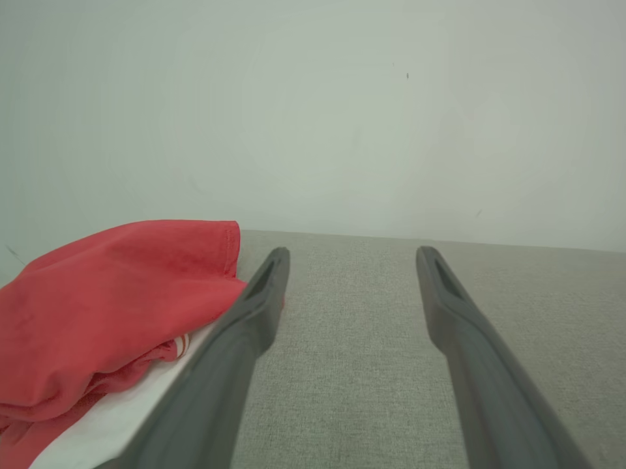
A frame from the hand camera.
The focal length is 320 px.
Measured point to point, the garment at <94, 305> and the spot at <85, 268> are 3.7 centimetres apart.
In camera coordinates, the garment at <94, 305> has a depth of 20.0 centimetres.
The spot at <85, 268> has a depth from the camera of 22.3 centimetres.
